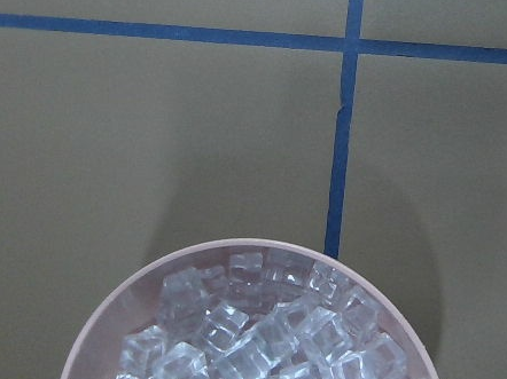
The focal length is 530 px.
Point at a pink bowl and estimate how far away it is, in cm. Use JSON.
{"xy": [242, 245], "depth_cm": 26.8}
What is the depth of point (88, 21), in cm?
38.3
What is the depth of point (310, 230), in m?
0.361
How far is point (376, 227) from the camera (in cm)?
35.7
